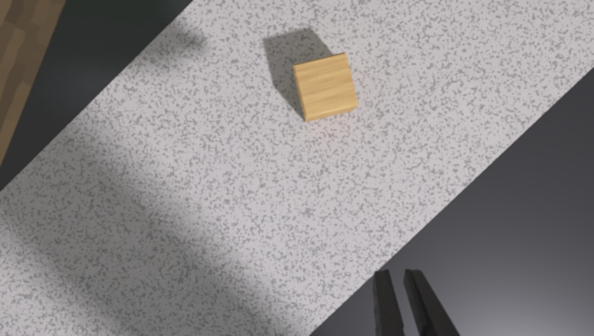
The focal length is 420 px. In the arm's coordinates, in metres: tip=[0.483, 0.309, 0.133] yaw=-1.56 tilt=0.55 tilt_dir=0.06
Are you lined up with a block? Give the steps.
Block: pixel (325, 87)
Going straight down, the gripper lands at: (349, 214)
Offset right in the image ≈ -0.016 m
Offset up in the image ≈ 0.079 m
Image right, in the arm's axes = (cos(yaw), sin(yaw)) = (cos(-1.56), sin(-1.56)) = (0.011, -1.000)
Image up, in the arm's axes = (-sin(yaw), cos(yaw)) = (1.000, 0.011)
Move = offset right · image right + offset up · image up = -0.016 · (0.011, -1.000) + 0.079 · (1.000, 0.011) = (0.079, 0.017) m
Goal = tip + move = (0.483, 0.309) + (0.079, 0.017) = (0.562, 0.326) m
Distance to move = √(0.079² + 0.017²) = 0.081 m
Lined up (within 0.02 m)? 0.081 ≥ 0.02, so no
